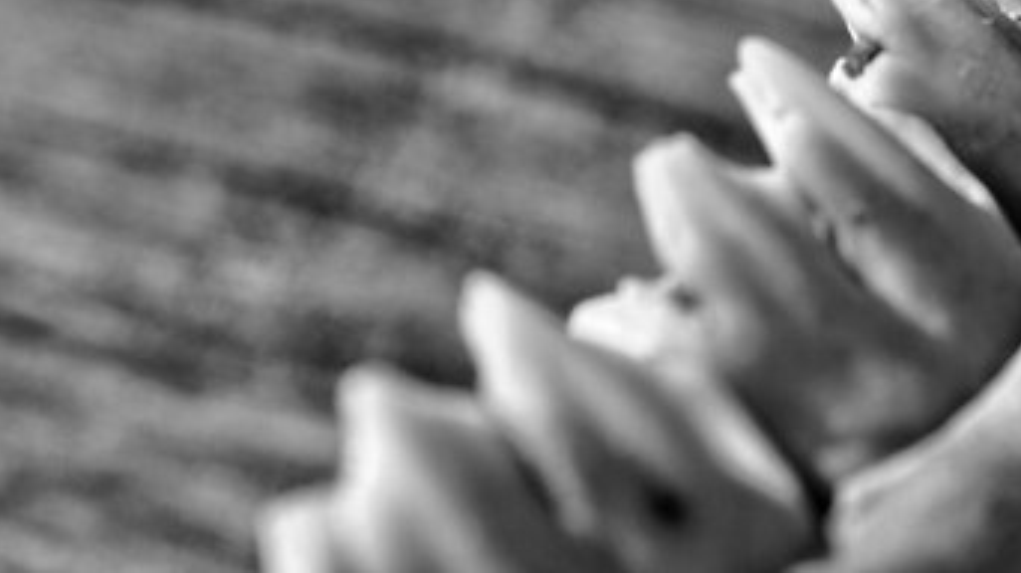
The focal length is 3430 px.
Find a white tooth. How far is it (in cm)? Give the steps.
Position in the image: (792, 314)
Edges: (646, 150), (903, 443)
Size in the image = sqrt((903 - 646)^2 + (443 - 150)^2) = 390 px
Physical size: about 1.2 cm
Distance = focal length * physical size / size in the image = 3430 * 1.2 / 390 = 10.6 cm
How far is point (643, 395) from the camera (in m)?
0.101
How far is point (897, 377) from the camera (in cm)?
10.6
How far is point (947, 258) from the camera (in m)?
0.109
